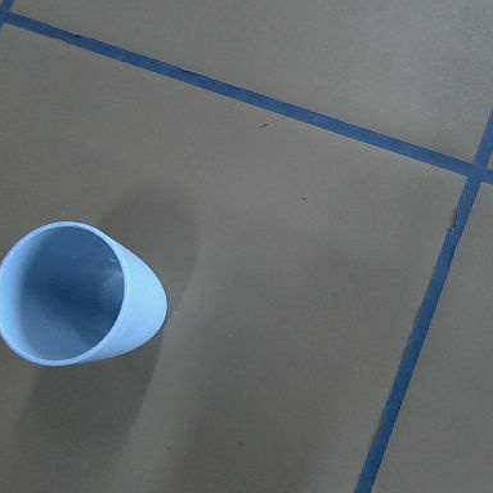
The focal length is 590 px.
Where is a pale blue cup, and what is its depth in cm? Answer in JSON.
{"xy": [77, 300], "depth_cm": 41.4}
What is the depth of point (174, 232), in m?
0.437
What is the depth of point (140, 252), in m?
0.436
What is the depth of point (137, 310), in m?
0.346
